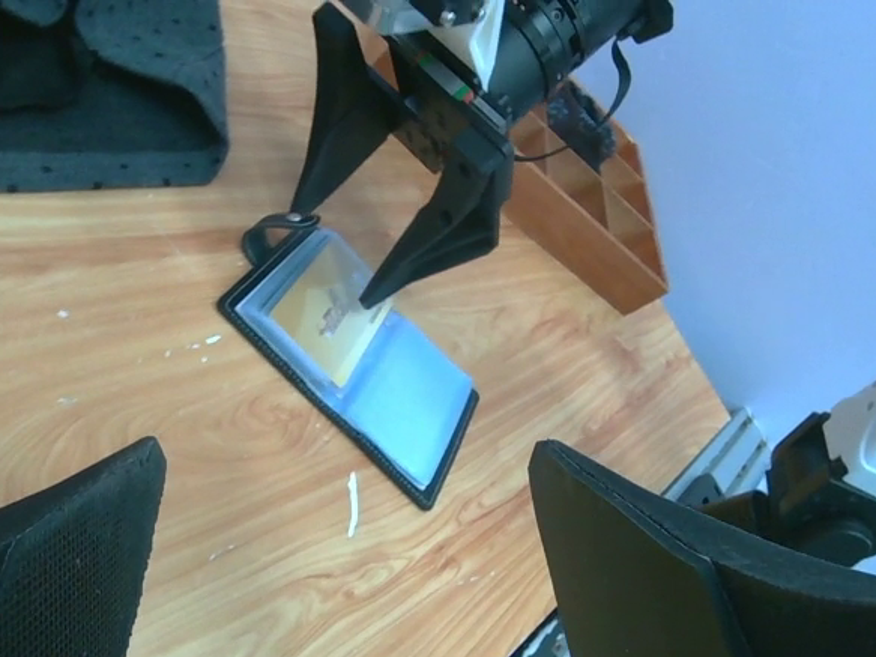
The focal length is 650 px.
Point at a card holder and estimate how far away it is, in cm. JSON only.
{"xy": [389, 390], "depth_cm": 36.4}
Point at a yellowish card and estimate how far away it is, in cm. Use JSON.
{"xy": [319, 314], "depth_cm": 35.0}
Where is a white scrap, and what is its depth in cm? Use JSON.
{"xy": [355, 504], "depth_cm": 32.6}
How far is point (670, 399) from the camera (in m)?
0.63
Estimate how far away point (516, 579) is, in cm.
37.6
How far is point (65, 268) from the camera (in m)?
0.28
